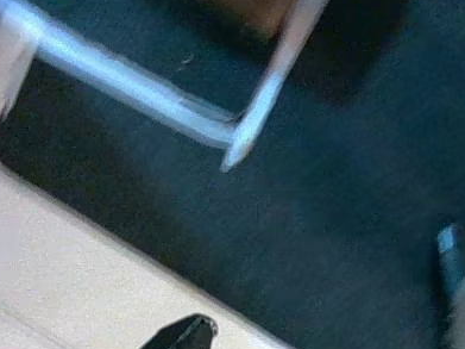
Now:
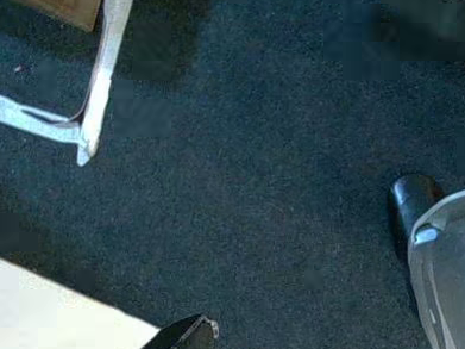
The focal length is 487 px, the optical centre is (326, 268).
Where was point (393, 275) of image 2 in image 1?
out of view
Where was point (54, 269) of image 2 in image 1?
[176, 265]
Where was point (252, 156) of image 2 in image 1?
[409, 185]
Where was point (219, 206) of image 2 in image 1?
[363, 228]
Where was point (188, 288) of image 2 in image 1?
[312, 306]
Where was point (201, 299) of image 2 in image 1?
[324, 318]
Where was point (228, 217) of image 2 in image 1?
[370, 240]
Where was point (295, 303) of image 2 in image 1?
[420, 337]
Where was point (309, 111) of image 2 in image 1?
out of view
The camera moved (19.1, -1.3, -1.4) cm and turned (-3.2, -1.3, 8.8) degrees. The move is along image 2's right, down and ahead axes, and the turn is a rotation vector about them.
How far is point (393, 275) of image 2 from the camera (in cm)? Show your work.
Same point in image 1: out of view, so can't triangulate
Depth ~ 64.4 cm
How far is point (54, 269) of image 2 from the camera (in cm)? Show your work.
Same point in image 1: (176, 265)
Lens distortion: small
Corrected for the turn = (176, 265) rotated by (3.2, 1.3, -8.8) degrees = (187, 260)
Shift in x = 187 - 54 = 133 px
Pixels from centre = 187 - 326 = -139 px
Depth = (focal length * move right - pixels from centre * move ahead) / shift = (487 * 19.1 - (-139) * (-1.4)) / 133 = (9301.7 - 194.6) / 133 = 9107.1 / 133 = 68.5 cm
